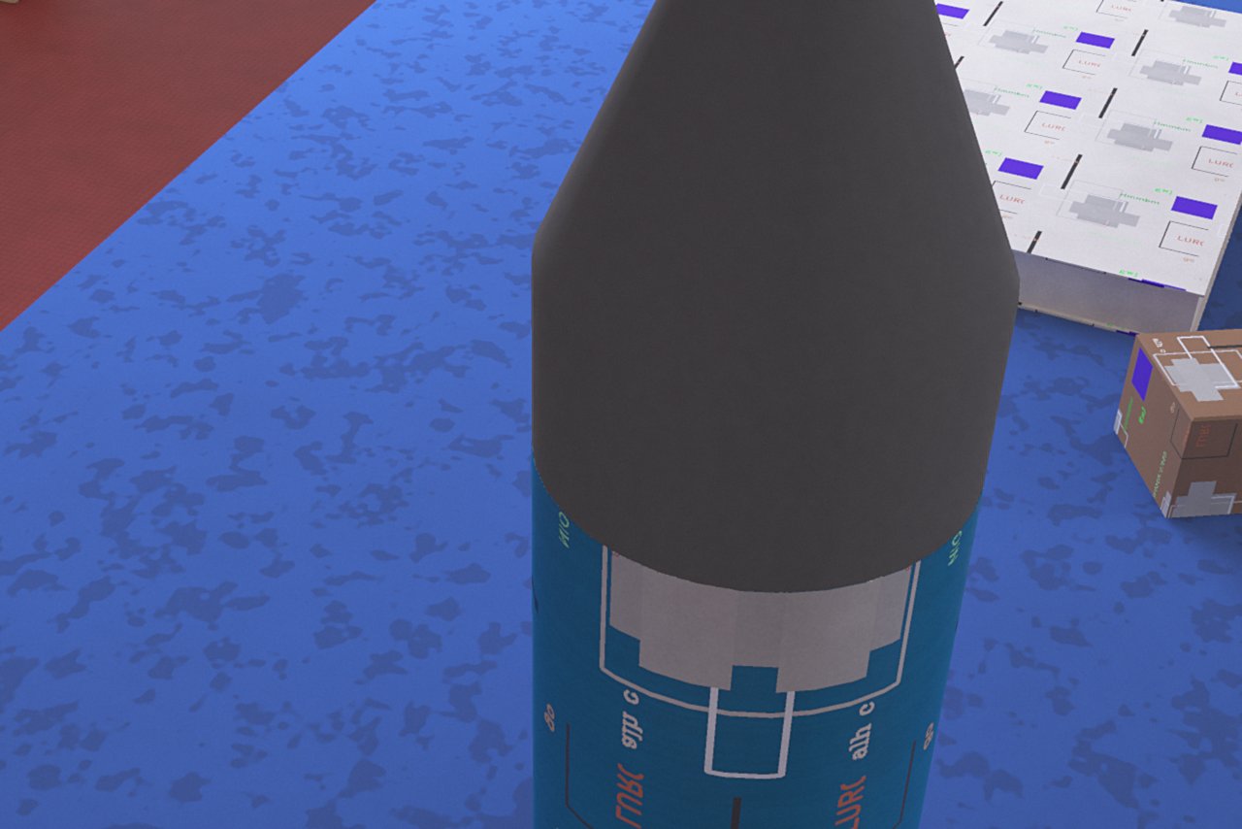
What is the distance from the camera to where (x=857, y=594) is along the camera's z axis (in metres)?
0.270

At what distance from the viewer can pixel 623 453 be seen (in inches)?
10.27

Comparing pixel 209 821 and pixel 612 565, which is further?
pixel 209 821

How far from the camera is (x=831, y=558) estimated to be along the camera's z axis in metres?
0.264

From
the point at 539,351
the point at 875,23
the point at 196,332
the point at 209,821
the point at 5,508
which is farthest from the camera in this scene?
the point at 196,332

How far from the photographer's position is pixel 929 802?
430 millimetres

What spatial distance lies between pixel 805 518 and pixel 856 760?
57mm

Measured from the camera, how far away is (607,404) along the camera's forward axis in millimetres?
258

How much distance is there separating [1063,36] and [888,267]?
53.8cm

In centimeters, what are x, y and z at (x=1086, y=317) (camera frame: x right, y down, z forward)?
(16.0, -3.3, 60.5)

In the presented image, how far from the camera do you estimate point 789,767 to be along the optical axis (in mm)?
290

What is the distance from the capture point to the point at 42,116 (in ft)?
6.863

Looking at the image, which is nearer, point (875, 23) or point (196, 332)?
point (875, 23)

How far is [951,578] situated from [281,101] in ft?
1.645

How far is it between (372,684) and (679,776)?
0.590ft

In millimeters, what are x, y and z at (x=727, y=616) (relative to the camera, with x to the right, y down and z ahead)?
(16, 31, 270)

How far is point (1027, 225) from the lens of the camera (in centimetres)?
61.3

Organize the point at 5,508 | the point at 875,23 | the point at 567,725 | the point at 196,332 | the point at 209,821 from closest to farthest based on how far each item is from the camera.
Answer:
the point at 875,23 → the point at 567,725 → the point at 209,821 → the point at 5,508 → the point at 196,332

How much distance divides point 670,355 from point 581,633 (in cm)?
6.3

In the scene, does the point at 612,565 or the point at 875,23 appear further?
the point at 612,565

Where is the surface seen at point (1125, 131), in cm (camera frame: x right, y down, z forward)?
(19.2, -10.8, 67.3)

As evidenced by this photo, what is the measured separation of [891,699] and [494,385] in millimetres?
293

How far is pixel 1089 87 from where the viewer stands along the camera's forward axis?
0.703 metres
